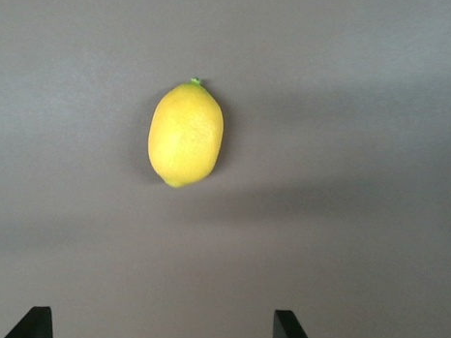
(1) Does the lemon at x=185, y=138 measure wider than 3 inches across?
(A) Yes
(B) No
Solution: B
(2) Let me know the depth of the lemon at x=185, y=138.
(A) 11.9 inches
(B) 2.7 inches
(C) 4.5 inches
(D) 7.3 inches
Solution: A
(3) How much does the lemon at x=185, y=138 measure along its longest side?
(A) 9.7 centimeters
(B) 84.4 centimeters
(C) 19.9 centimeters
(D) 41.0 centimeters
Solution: A
